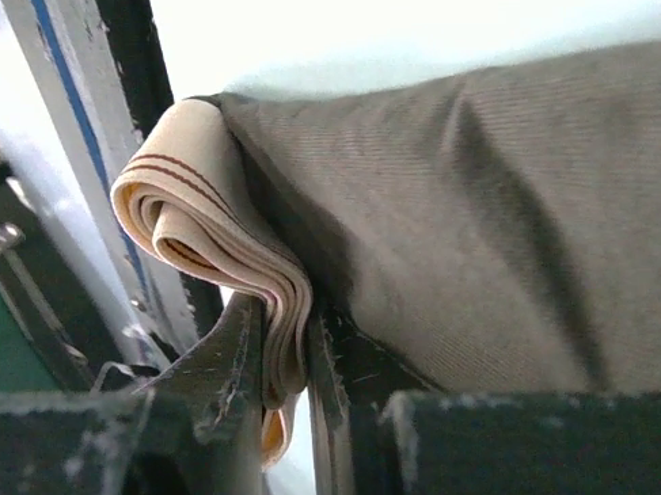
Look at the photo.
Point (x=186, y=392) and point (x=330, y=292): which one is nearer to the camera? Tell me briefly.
Point (x=186, y=392) is the nearer one.
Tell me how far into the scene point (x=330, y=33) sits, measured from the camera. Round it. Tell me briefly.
11 cm, roughly.
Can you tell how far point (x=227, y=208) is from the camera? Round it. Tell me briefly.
That's 13 cm.
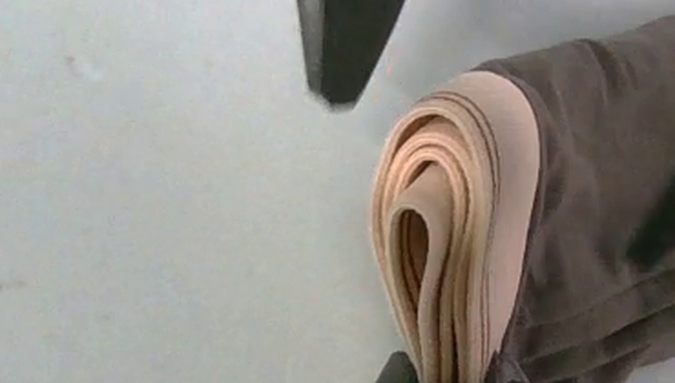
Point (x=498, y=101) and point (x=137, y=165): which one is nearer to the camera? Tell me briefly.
Point (x=498, y=101) is the nearer one.
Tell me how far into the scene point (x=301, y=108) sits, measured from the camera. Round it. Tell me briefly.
16 cm, roughly.
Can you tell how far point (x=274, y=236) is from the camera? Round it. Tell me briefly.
That's 16 cm.
